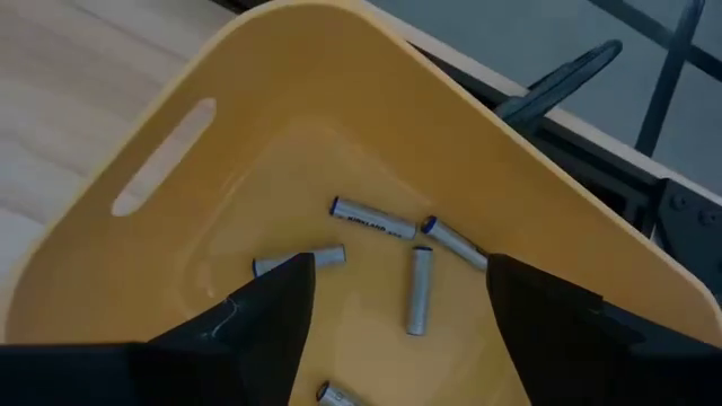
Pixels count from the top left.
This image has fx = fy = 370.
Hey, which is nearer the camera, pixel (x=308, y=134) or pixel (x=42, y=319)? Reply in plain English. pixel (x=42, y=319)
How far from the camera would you say pixel (x=624, y=200) is? Reply in plain English. The depth is 0.210 meters.
Of pixel (x=200, y=244) and pixel (x=686, y=303), which one is farther from the camera? Reply in plain English. Pixel (x=200, y=244) is more distant.
please estimate depth for pixel (x=381, y=146)
Reply in plain English. It's 0.184 meters away.
how about pixel (x=166, y=60), is it farther than 0.32 meters from the camera
(yes/no) No
How far is pixel (x=166, y=60) located from pixel (x=624, y=200)? Reply in plain English. I'd say 0.259 meters.
Please give distance of pixel (x=381, y=146) from pixel (x=42, y=319). Reply in plain English. Looks like 0.143 meters.
I'd like to know the distance between pixel (x=200, y=244) and pixel (x=308, y=134). Reply in plain English. About 0.075 meters apart.
